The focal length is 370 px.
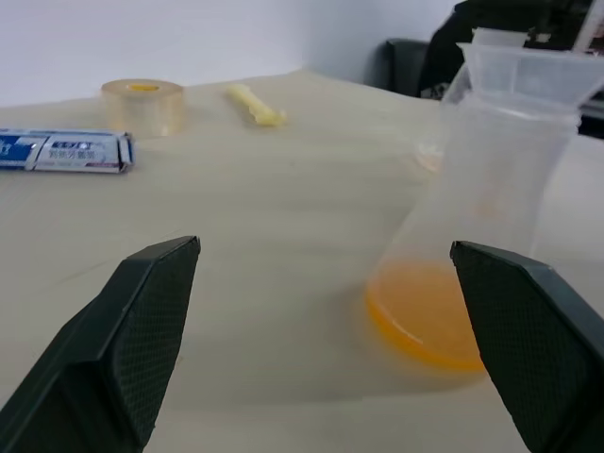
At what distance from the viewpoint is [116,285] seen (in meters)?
0.068

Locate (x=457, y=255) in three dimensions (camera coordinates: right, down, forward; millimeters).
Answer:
(43, 8, 103)

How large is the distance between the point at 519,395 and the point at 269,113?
20.48 inches

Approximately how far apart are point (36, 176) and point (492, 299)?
38.0 cm

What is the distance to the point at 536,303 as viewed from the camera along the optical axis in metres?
0.068

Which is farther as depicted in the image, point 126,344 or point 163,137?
point 163,137

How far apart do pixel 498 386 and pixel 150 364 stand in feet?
0.236

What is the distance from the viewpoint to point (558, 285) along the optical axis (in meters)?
0.069

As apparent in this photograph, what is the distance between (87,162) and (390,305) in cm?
31.6

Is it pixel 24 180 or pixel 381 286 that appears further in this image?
pixel 24 180

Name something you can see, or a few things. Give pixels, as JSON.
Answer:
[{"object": "clear funnel", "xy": [528, 72]}]

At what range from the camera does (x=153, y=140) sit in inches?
17.40

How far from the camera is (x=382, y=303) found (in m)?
0.216

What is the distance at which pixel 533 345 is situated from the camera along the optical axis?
0.068 meters

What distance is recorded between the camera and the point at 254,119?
1.777 ft

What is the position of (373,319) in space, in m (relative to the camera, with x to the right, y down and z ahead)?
(0.041, 0.051, 0.210)

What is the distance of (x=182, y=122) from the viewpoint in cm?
48.6
